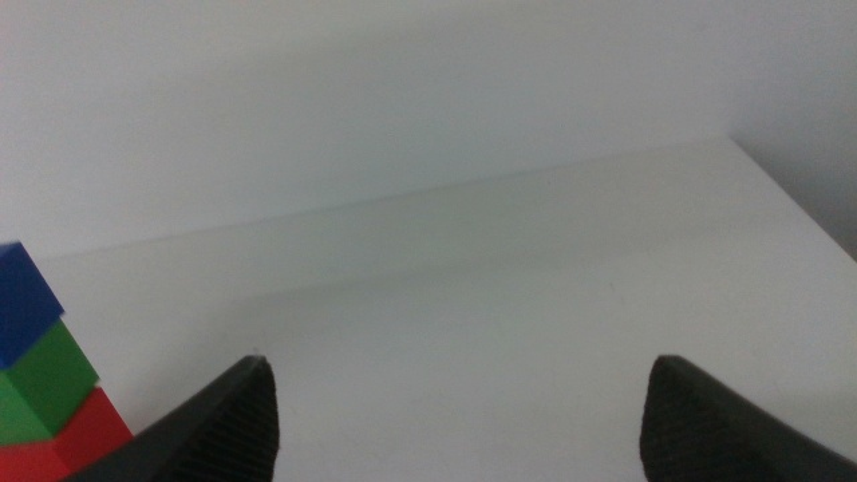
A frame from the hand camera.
Prompt: how far is the green cube near 48,382 off the gripper centerline, left or right in inches?
Response: left: 8.4 in

Prompt: which way to nudge the arm for the blue cube near 31,309, left or right
Response: left

Prompt: Moving forward 10 in along where it's aimed, does the hand stay short of the blue cube near 31,309?
Response: no

